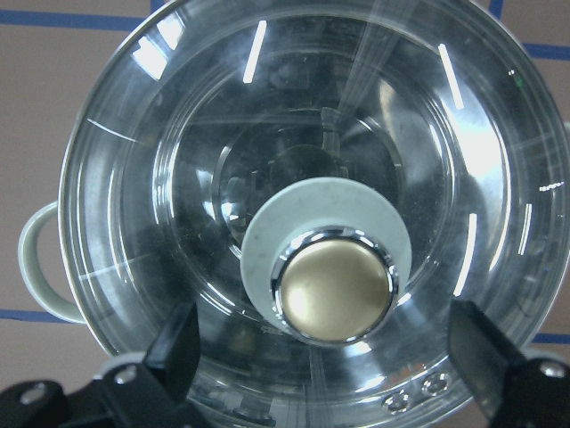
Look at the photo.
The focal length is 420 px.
The gripper is lined up with the brass-coloured knob seen at <334, 290> once it moves three millimetres to the right and sixteen millimetres up.
